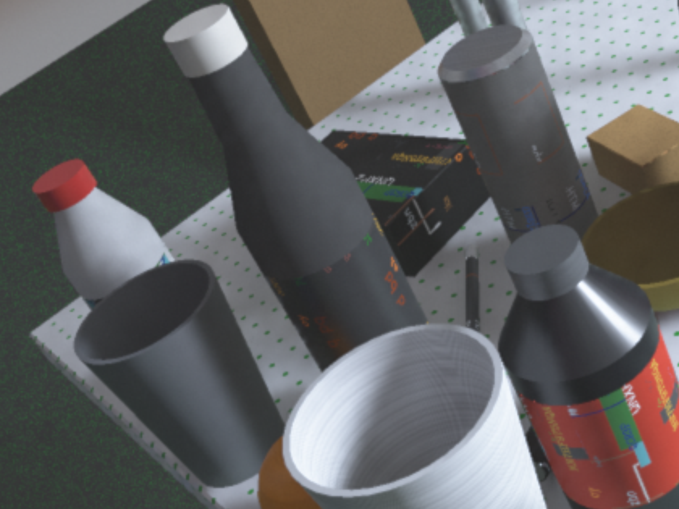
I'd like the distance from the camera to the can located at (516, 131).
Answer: 58.7 cm
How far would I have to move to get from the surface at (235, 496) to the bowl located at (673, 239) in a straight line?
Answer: 27.2 cm
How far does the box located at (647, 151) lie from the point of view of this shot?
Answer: 64.1 cm
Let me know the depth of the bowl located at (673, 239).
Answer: 60.1 cm
